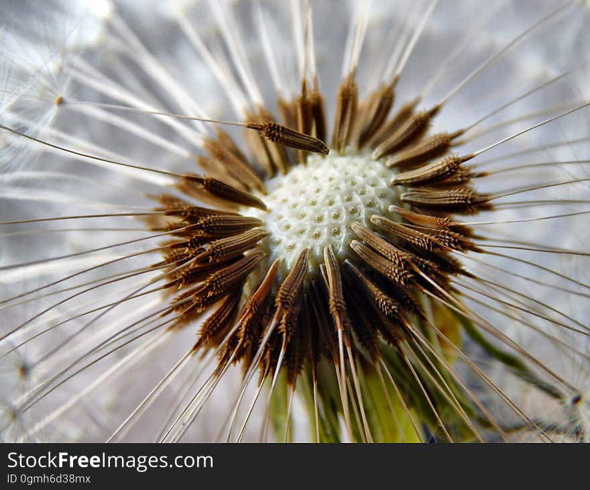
I'm about to grab the seed cluster. How wide is it? [meters] 0.015 m.
What is the depth value of the textured seed head dome? [meters] 0.041 m.
What's the range from the camera to the seed cluster? [meters] 0.041 m.
Estimate the distance from the camera to the brown seed at (448, 200). [meters] 0.041 m.
